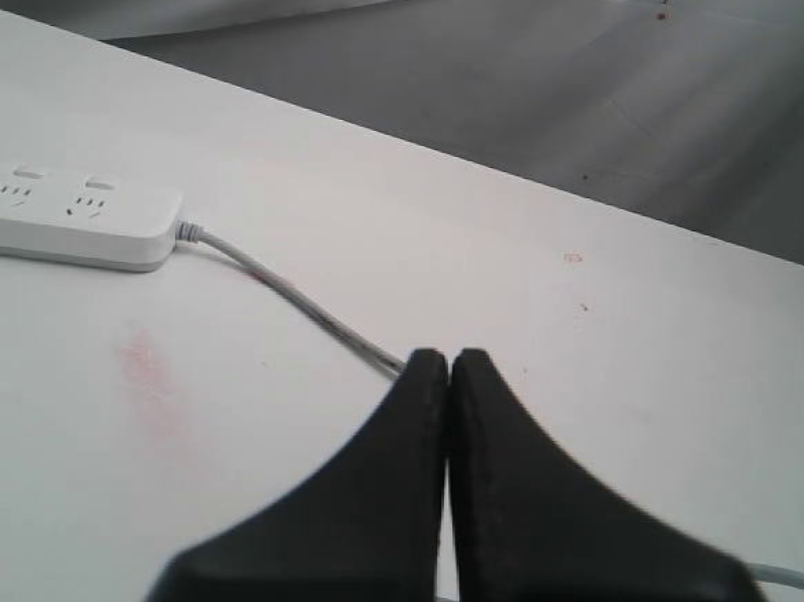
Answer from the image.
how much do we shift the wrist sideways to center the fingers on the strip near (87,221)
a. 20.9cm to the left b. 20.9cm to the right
a. 20.9cm to the left
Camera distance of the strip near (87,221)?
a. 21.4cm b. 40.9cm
b. 40.9cm
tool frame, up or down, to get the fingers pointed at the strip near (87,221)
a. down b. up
a. down
